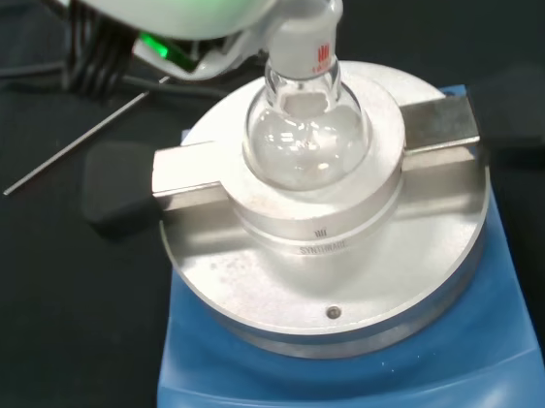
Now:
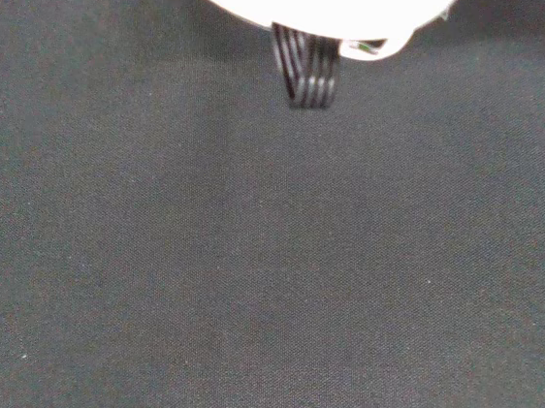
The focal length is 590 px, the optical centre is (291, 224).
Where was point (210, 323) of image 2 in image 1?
out of view
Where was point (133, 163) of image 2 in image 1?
out of view
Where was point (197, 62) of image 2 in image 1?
out of view
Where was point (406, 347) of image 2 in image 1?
out of view
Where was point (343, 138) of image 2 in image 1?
out of view
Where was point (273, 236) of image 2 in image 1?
out of view
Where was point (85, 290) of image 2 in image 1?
out of view
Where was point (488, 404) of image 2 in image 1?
out of view
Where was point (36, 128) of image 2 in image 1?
out of view
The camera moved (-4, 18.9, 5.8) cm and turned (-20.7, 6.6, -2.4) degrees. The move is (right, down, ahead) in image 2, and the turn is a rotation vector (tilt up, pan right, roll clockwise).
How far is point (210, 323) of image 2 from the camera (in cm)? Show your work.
Match in image 1: out of view, so can't triangulate
Depth: about 21.3 cm
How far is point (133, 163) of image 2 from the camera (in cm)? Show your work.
Match in image 1: out of view, so can't triangulate
Depth: about 22.4 cm
